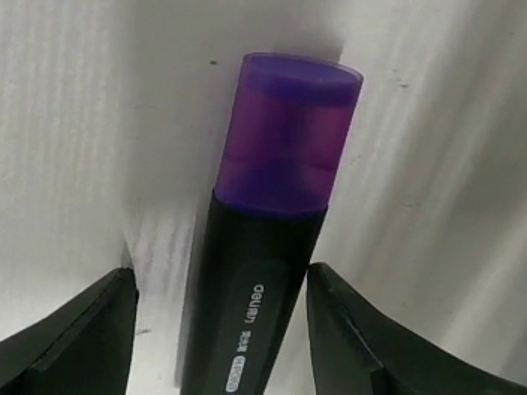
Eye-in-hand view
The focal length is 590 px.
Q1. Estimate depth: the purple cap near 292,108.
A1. 11.6 centimetres

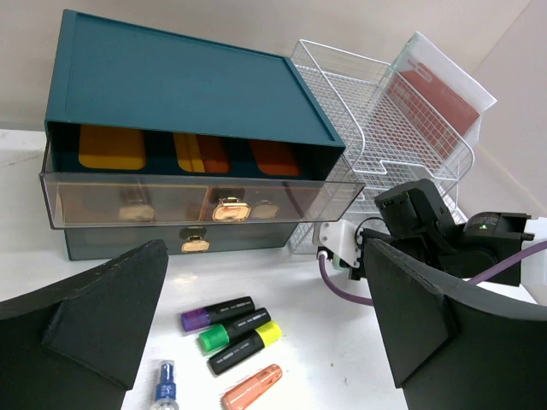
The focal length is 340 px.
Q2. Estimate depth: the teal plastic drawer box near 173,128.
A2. 33.8 centimetres

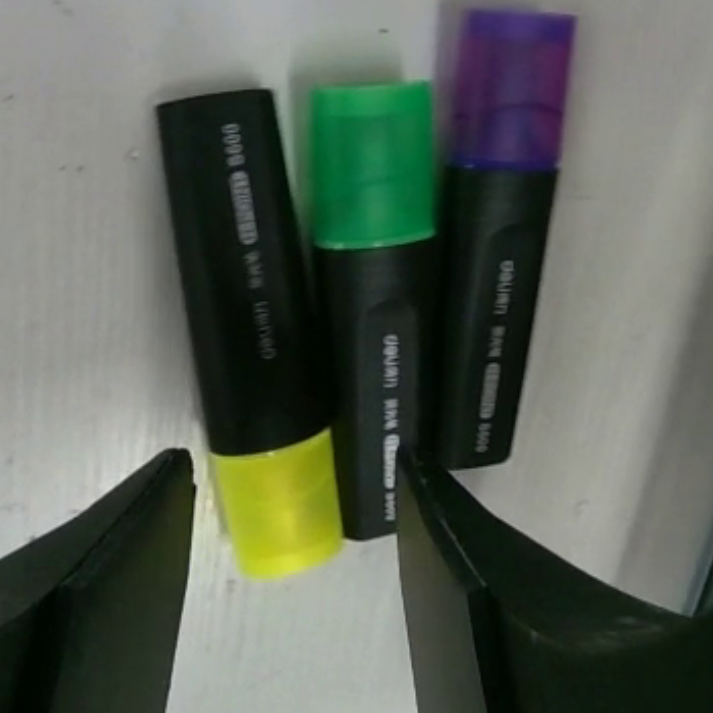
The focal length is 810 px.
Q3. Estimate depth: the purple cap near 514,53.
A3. 16.4 centimetres

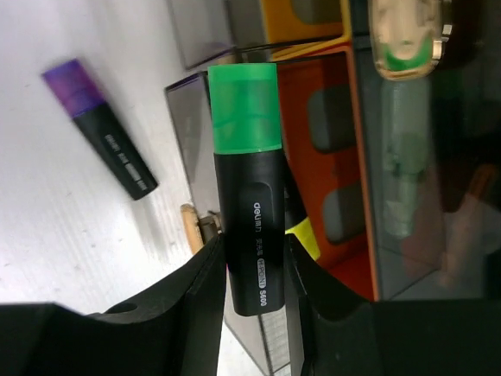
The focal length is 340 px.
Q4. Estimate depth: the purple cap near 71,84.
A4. 22.3 centimetres

